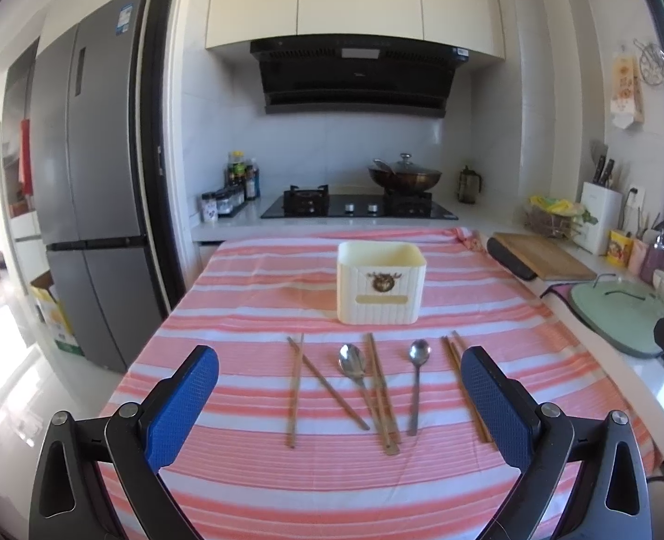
Question: Report the depth value at the pink-and-white striped cloth at pixel (257, 484). (in centimeters) Leave out the unit.
Answer: 24.8

Question: What's the distance between the cream ribbed plastic utensil box at pixel (381, 289) and the pink-and-white striped cloth at pixel (257, 484)? (in centimeters) Leave out the unit.
Answer: 36.4

Question: Please tell me the depth of the cream ribbed plastic utensil box at pixel (381, 289) as seen from the camera. (in centimeters) Leave out the unit.
Answer: 49.6

Question: Depth to pixel (153, 411), please. (in centimeters) Leave out the unit.
Answer: 6.6

Question: What's nearer the camera in this picture, pixel (505, 478) or pixel (578, 230)?
Answer: pixel (505, 478)

